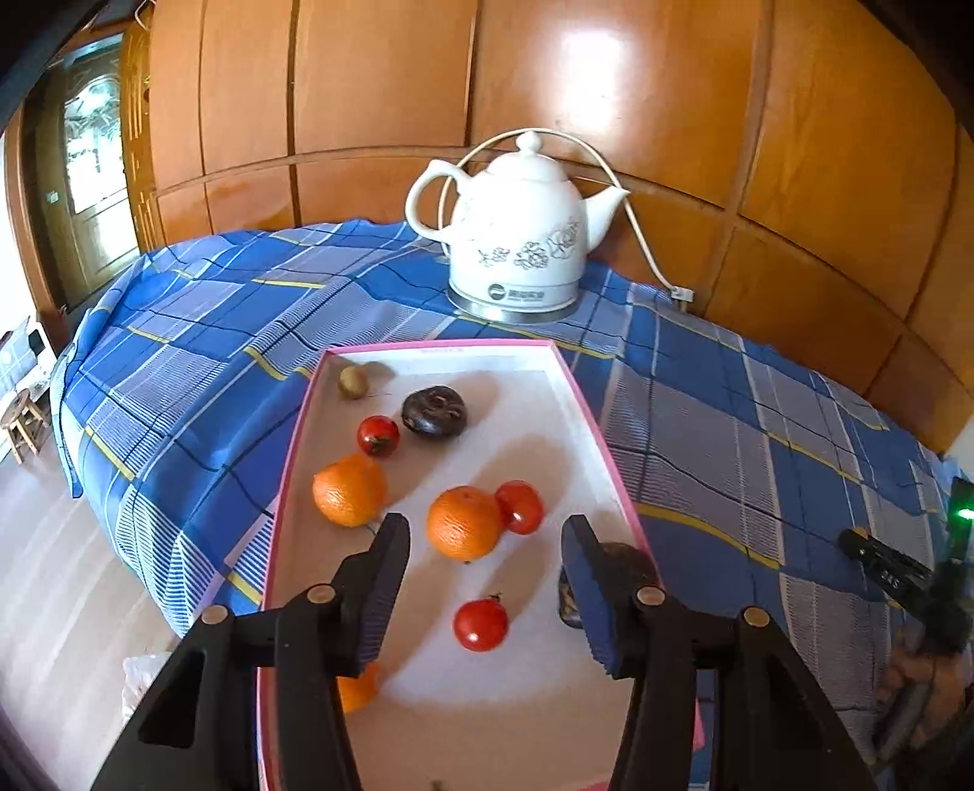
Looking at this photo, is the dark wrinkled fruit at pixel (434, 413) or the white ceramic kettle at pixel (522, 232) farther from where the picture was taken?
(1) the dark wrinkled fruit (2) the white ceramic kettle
(2)
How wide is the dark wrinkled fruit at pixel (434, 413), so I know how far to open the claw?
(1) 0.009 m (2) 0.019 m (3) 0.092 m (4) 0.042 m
(4)
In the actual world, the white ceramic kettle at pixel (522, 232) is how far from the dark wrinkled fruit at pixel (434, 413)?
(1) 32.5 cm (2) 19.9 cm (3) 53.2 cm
(2)
